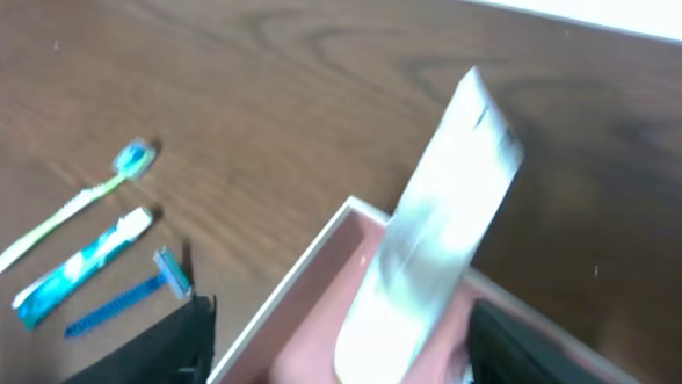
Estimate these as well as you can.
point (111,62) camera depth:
0.439 m
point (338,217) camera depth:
0.230 m
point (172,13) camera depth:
0.454 m
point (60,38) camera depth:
0.469 m
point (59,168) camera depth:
0.392 m
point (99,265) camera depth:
0.330 m
